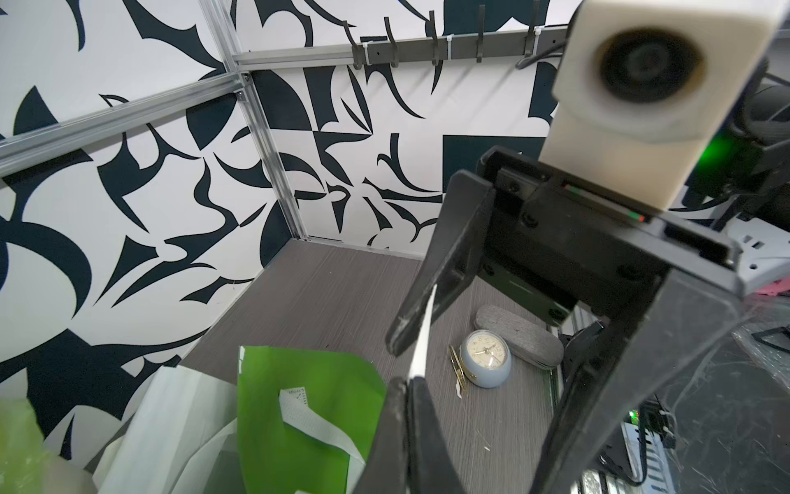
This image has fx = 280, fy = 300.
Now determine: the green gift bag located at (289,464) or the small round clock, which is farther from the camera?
The small round clock

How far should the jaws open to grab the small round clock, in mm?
85 mm

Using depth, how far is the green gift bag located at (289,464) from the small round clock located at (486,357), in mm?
337 mm

